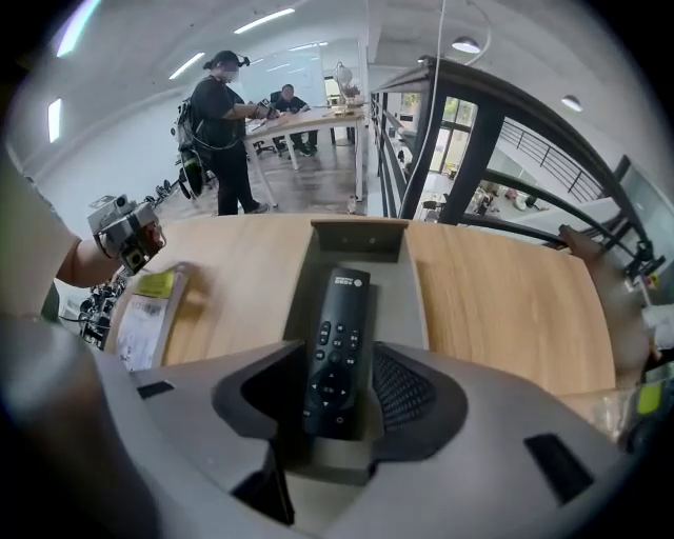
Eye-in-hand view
Query: Give me the difference in range between pixel (364, 199) and pixel (455, 211), the first being farther.
Result: 103 centimetres
Query: Give me the difference in range between pixel (312, 180) and pixel (372, 242), the first being farther.
Result: 164 centimetres
Query: Is pixel (353, 176) nearer to the point the photo was taken from than pixel (263, 139)? Answer yes or no.
Result: no
